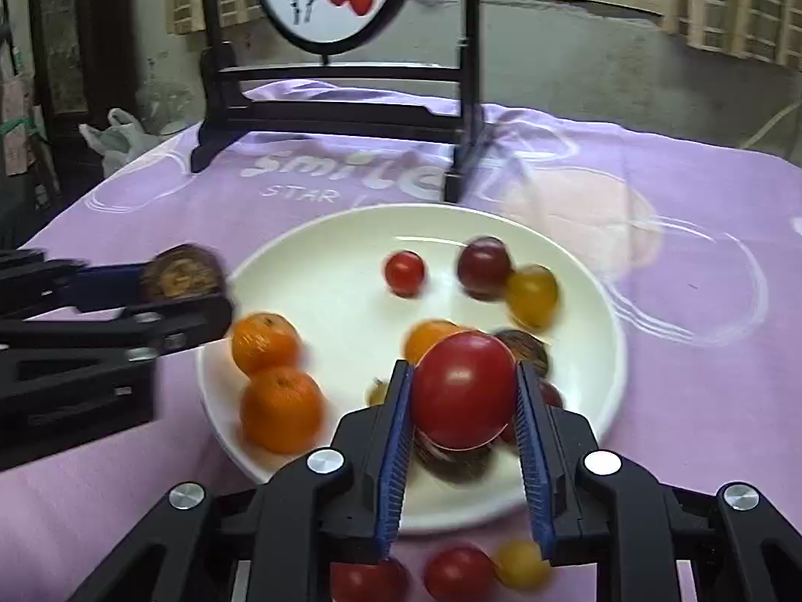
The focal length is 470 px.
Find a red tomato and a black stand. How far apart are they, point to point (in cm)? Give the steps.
Red tomato: at (464, 384), depth: about 10.6 cm
Black stand: at (234, 115), depth: about 54.2 cm
Offset across the image: about 37.4 cm
Depth offset = 54.2 - 10.6 = 43.6 cm
Straight-line distance = sqrt(offset across the image^2 + depth offset^2) = sqrt(37.4^2 + 43.6^2) = 57.4 cm
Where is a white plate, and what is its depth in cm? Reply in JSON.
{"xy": [318, 276], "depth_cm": 33.2}
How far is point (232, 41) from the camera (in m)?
1.153
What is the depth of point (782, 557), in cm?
4.8
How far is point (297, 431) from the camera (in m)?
0.206
